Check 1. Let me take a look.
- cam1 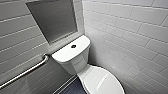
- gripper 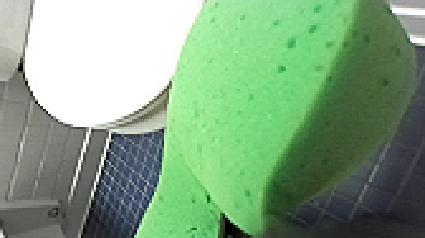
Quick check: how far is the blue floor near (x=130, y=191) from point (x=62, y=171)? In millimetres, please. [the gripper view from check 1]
309 mm

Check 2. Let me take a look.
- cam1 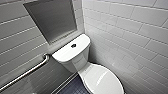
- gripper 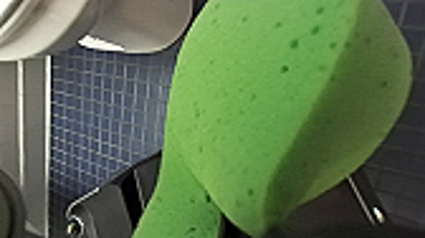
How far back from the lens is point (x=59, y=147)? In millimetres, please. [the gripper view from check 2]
982 mm

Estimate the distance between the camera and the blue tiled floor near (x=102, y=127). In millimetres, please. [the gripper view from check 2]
857 mm

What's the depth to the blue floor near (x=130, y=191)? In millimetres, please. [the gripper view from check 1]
955 mm

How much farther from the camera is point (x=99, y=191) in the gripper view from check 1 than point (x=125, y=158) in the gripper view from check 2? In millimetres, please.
252 mm

